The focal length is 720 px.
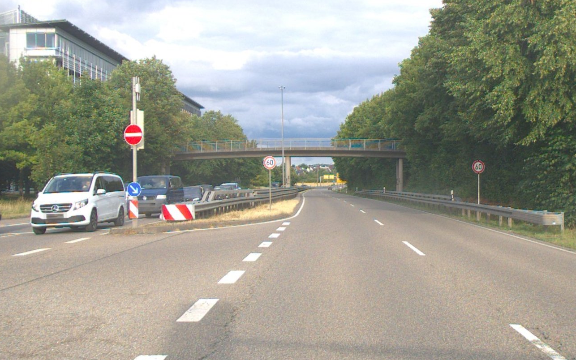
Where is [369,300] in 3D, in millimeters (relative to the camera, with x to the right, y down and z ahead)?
(1072, 1506, 9447)

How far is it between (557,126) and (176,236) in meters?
15.9

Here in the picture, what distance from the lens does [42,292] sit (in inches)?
405

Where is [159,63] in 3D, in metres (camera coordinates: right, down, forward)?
(-14.10, -12.20, 80.97)

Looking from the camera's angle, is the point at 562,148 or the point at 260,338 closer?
the point at 260,338

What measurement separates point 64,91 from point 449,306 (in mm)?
62208

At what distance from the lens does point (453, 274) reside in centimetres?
1209

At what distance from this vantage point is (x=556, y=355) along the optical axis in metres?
6.39

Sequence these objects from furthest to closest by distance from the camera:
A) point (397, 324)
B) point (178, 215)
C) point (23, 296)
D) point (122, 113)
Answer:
point (122, 113)
point (178, 215)
point (23, 296)
point (397, 324)

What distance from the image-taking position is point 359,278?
450 inches

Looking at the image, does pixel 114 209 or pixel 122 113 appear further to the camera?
pixel 122 113

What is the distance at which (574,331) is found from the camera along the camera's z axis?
7.50 meters

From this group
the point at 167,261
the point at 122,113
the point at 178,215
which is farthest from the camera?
the point at 122,113

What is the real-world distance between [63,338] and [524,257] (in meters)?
10.4

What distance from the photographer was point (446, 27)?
34750mm

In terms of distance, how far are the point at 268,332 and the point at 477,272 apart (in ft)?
20.0

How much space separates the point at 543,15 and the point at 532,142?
5363mm

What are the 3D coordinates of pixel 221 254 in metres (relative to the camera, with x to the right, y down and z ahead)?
(-1.38, 1.48, 15.36)

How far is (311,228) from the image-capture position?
23.6m

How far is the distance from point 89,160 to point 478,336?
61.1 m

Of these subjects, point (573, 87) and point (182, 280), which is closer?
point (182, 280)

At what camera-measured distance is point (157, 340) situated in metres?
7.11

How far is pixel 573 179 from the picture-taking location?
89.2 ft
